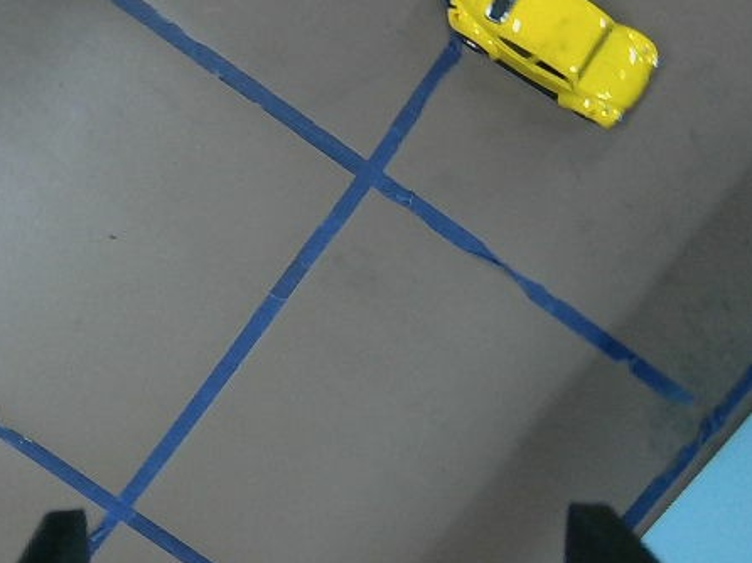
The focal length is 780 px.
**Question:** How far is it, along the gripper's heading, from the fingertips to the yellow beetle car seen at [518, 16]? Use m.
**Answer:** Approx. 0.229 m.

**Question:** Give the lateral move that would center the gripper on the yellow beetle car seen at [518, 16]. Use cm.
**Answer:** Close to 10.9 cm to the right.

